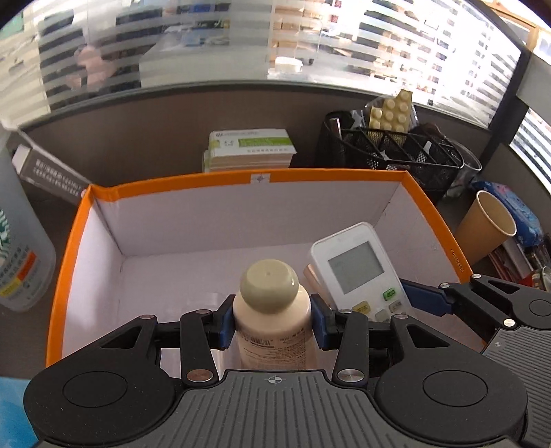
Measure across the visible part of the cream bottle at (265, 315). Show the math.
Actual span ≈ 3.6 cm
Endpoints: (235, 319), (311, 311)
Span in pixels = √((311 − 235)² + (319 − 311)²) = 76 px
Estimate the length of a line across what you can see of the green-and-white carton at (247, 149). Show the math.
Actual span ≈ 10.1 cm
Endpoints: (205, 151), (294, 147)
Span in pixels = √((294 − 205)² + (151 − 147)²) = 89 px
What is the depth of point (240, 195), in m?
0.205
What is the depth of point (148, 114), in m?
0.241
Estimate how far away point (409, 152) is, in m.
0.305
